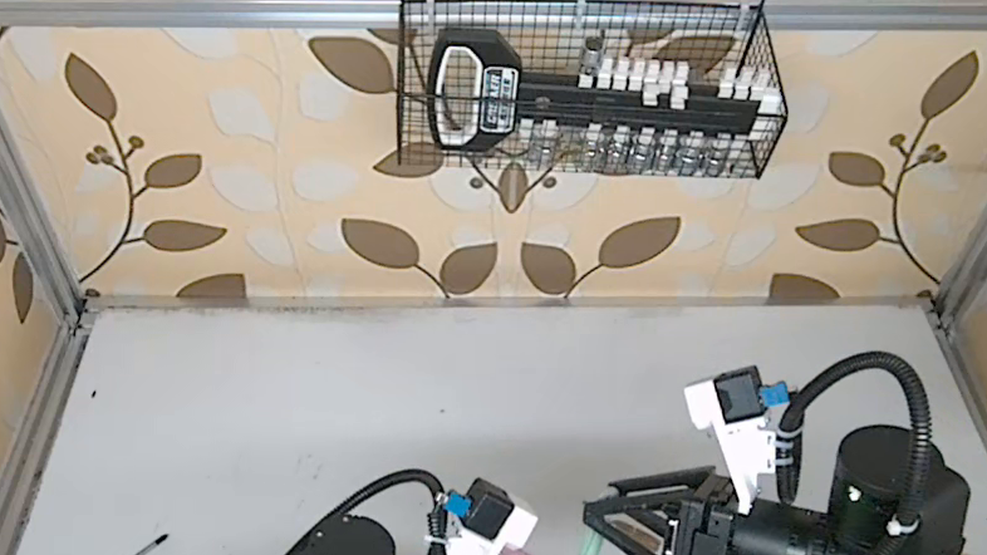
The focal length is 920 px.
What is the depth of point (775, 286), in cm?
124.3
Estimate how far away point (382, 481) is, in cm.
71.1
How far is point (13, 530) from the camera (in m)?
1.04
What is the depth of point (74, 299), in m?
1.25
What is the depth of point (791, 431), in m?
0.60
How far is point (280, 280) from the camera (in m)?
1.24
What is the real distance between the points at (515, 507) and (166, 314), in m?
0.75
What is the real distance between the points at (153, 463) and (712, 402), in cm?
70.3
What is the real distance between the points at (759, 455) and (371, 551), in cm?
25.9
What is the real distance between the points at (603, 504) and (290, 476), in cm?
51.3
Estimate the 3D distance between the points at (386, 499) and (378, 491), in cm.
0.8
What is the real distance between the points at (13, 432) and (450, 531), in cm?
74.9
